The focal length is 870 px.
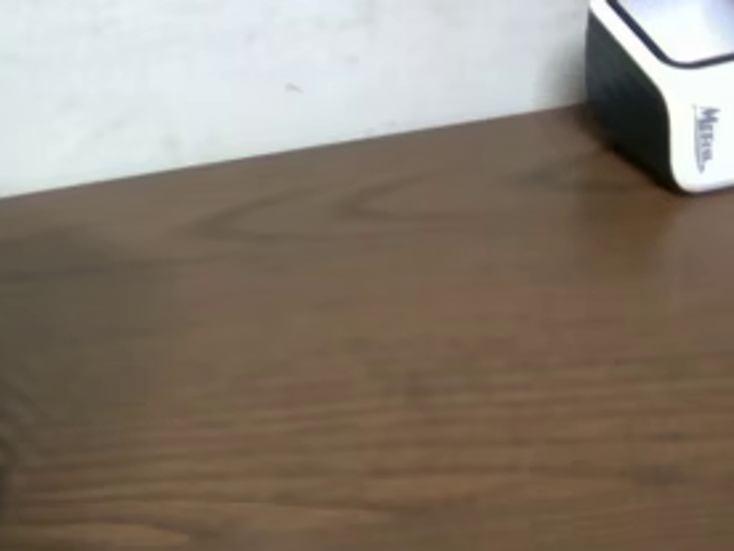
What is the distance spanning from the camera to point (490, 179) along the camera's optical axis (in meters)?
0.538

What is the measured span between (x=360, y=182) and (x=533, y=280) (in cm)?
15.1

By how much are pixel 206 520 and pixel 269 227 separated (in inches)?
8.95

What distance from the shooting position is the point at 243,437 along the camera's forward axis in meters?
0.352

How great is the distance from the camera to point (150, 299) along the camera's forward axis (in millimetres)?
449

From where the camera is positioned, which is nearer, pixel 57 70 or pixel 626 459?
pixel 626 459

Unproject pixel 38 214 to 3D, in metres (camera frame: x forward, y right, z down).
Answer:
(0.550, -0.219, -0.042)

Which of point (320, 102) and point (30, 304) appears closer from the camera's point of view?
point (30, 304)

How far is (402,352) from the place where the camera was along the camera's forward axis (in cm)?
39.6

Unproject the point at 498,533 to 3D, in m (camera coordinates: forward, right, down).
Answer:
(0.307, 0.043, 0.088)

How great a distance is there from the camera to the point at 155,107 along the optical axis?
0.574m

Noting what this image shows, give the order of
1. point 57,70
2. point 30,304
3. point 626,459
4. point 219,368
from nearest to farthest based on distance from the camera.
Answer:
1. point 626,459
2. point 219,368
3. point 30,304
4. point 57,70

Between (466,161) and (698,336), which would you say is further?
(466,161)

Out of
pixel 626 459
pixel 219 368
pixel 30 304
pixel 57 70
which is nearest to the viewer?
pixel 626 459

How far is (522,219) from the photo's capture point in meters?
0.494

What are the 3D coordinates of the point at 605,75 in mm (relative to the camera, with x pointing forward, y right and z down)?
(534, 132, -114)

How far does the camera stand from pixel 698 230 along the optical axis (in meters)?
0.470

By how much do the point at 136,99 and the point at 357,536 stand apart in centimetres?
36.9

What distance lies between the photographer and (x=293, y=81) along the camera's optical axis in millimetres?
587

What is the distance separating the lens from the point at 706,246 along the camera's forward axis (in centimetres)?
45.7

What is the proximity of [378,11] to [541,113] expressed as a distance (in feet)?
0.427

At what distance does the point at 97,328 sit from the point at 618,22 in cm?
32.3

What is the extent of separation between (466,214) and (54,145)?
28.2 cm
